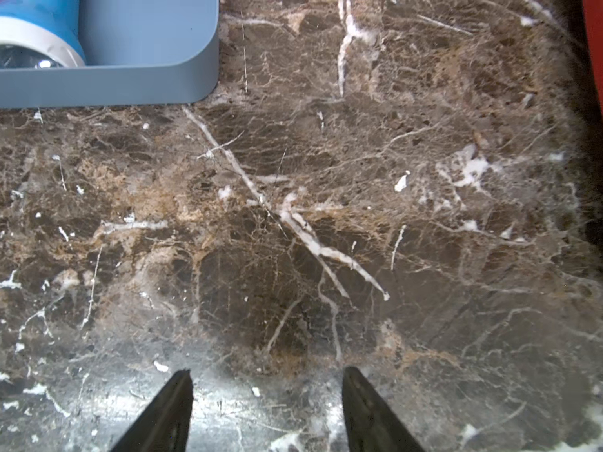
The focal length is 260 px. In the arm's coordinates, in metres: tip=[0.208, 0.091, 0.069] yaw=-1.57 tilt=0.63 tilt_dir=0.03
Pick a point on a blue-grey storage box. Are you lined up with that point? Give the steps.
Blue-grey storage box: at (151, 41)
Spot straight below the gripper: (270, 344)
Error right in the image: about -0.084 m
Error up in the image: about 0.185 m
Image right, in the arm's axes = (cos(yaw), sin(yaw)) = (cos(-1.57), sin(-1.57)) = (0.001, -1.000)
Image up, in the arm's axes = (-sin(yaw), cos(yaw)) = (1.000, 0.001)
Move = error right * image right + error up * image up = -0.084 * (0.001, -1.000) + 0.185 * (1.000, 0.001) = (0.185, 0.084) m
Goal = tip + move = (0.208, 0.091) + (0.185, 0.084) = (0.393, 0.175) m
Length of the move = sqrt(0.185^2 + 0.084^2) = 0.203 m
Lined up (within 0.02 m)? 0.203 >= 0.02, so no
